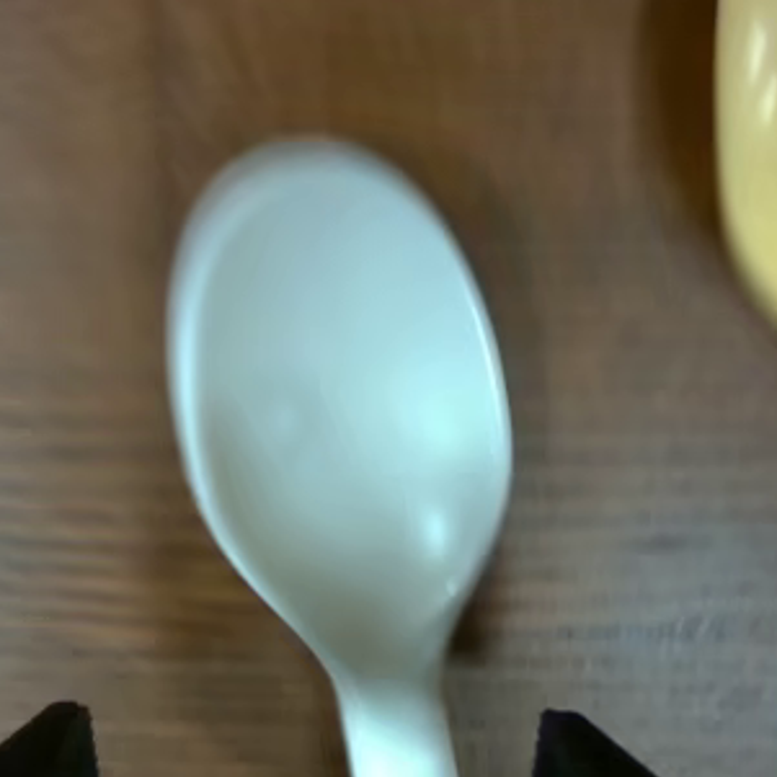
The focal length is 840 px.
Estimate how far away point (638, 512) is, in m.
0.099
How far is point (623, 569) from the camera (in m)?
0.103
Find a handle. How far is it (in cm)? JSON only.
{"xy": [403, 767], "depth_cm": 10.3}
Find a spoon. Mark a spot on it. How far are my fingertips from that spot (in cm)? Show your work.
Where the fingertips would meet: pixel (310, 746), depth ≈ 9.5 cm
Spoon: pixel (339, 411), depth ≈ 8.3 cm
Ahead = object depth - fingertip depth = 8.3 - 9.5 = -1.2 cm
Right of the fingertips ≈ 0.3 cm
Down from the fingertips ≈ -3.7 cm
Distance = sqrt(ahead^2 + right^2 + down^2) = sqrt((-1.2)^2 + 0.3^2 + (-3.7)^2) = 3.9 cm
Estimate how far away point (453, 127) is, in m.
0.082
